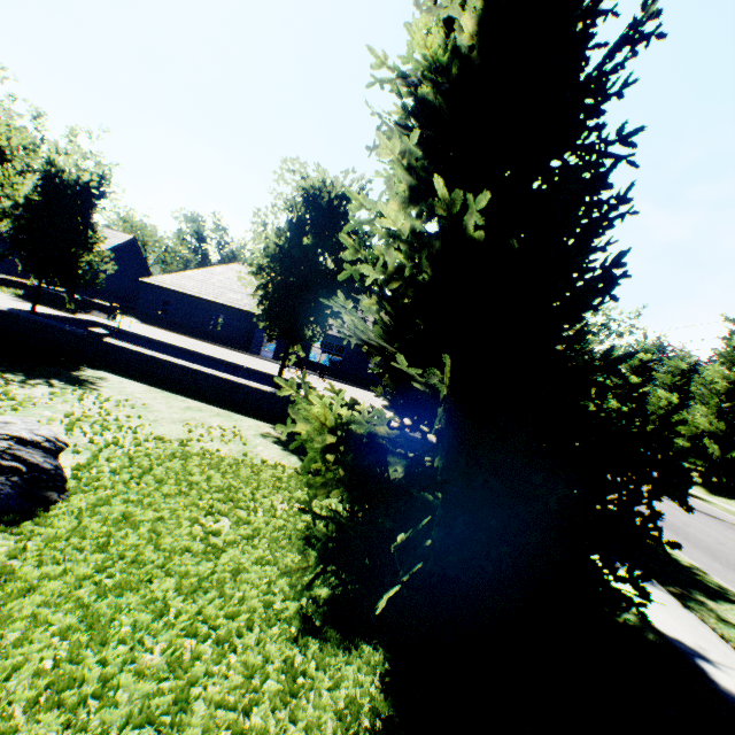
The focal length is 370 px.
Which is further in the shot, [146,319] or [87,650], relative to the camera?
[146,319]

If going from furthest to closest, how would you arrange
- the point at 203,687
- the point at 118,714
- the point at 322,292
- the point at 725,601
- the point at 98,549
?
1. the point at 322,292
2. the point at 725,601
3. the point at 98,549
4. the point at 203,687
5. the point at 118,714

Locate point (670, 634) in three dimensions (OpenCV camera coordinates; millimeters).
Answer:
(3947, 3482, 4793)

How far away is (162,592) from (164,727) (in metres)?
1.14

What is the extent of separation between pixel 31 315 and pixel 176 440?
28.7 ft

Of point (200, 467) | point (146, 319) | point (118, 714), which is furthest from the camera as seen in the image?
point (146, 319)

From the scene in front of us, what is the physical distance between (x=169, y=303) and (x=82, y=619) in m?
38.7

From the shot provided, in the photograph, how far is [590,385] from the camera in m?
4.18

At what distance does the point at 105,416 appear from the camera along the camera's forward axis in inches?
273

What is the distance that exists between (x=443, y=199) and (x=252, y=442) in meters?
6.38

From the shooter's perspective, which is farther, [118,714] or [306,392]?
[306,392]

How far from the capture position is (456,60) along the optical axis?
4441 mm

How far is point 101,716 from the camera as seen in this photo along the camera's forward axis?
2.15m

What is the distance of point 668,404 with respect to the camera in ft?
94.8

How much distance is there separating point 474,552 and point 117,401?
7.83 m

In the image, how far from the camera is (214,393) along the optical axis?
10648mm

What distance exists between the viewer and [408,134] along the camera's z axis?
4895 millimetres

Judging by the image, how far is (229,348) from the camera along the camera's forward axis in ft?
98.7

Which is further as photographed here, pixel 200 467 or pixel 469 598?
pixel 200 467

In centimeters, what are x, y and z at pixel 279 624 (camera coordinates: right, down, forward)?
(-76, 222, 317)

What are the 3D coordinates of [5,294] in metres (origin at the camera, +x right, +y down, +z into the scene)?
(-22.17, -4.46, 22.48)

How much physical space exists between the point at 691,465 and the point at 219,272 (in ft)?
136

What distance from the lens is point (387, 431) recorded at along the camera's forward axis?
12.4ft
